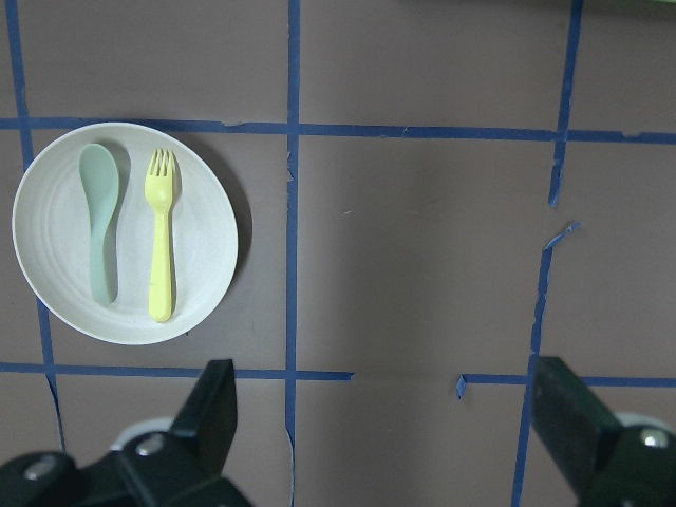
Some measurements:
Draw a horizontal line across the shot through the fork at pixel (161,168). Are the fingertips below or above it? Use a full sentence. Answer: In the shot, the fingertips are below the fork at pixel (161,168).
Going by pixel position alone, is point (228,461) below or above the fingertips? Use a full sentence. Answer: In the camera image, point (228,461) is below the fingertips.
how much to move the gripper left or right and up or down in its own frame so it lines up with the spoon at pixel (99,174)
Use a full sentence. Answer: It's 0.231 m left and 0.048 m up in the gripper's frame.
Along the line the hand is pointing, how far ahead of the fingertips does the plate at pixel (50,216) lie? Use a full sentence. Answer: The forward distance from the fingertips along the approach axis to the plate is 0.287 m.
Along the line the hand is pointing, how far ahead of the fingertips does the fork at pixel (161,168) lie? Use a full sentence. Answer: The forward distance from the fingertips along the approach axis to the fork is 0.282 m.
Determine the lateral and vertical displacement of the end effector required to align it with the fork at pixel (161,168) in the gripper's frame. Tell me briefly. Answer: It's 0.179 m left and 0.054 m up.
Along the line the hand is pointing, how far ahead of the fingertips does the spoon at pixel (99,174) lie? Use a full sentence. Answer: The forward distance from the fingertips along the approach axis to the spoon is 0.278 m.
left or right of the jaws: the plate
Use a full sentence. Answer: To bring the tool in line with the plate, nudge it left.
